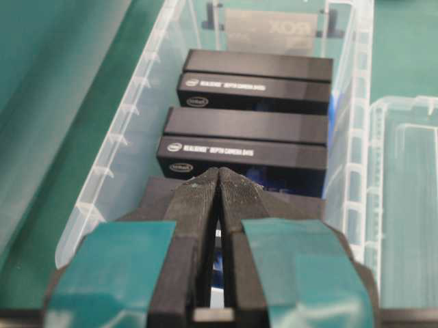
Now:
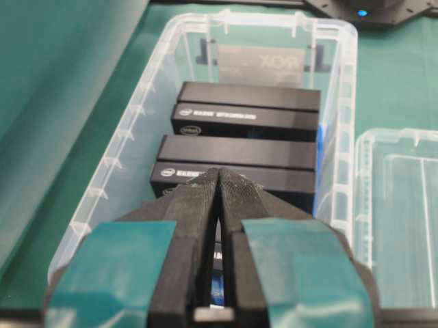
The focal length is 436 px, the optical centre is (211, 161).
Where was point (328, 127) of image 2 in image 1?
[341, 95]
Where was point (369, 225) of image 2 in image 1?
[379, 197]
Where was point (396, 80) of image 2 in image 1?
[411, 44]
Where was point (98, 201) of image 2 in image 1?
[104, 179]
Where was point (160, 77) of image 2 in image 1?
[165, 46]
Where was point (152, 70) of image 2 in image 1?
[157, 39]
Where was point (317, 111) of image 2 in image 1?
[329, 82]
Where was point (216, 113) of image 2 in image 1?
[224, 84]
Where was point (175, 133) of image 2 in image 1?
[181, 105]
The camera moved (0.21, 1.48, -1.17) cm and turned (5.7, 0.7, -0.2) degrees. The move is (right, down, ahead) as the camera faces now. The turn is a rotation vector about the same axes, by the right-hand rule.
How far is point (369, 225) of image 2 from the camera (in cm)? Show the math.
Same point in image 1: (379, 197)
Lens distortion: small
Corrected for the turn = (379, 197) rotated by (-5.7, -0.7, 0.2) degrees = (375, 241)
Disparity in y = 241 − 225 = 16 px
Pixels from centre = 241 − 161 = 80 px
Depth = (focal length × move down − pixels from centre × move ahead) / disparity = (436 × 1.48 − 80 × (-1.17)) / 16 = (645.28 − (-93.6)) / 16 = 738.88 / 16 = 46.2 cm
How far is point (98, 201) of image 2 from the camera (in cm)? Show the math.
Same point in image 1: (104, 179)
Lens distortion: small
Corrected for the turn = (104, 179) rotated by (-5.7, -0.7, 0.2) degrees = (97, 223)
Disparity in y = 223 − 201 = 22 px
Pixels from centre = 223 − 161 = 62 px
Depth = (focal length × move down − pixels from centre × move ahead) / disparity = (436 × 1.48 − 62 × (-1.17)) / 22 = (645.28 − (-72.54)) / 22 = 717.82 / 22 = 32.6 cm
